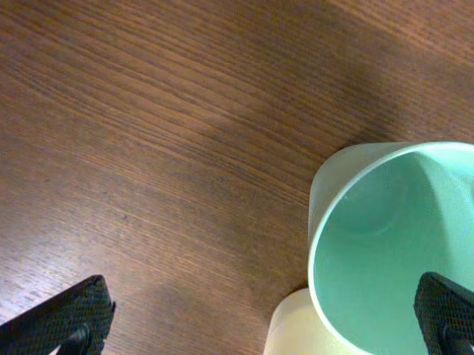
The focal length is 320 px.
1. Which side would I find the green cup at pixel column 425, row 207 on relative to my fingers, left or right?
Right
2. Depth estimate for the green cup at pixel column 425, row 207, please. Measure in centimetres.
16.3 cm
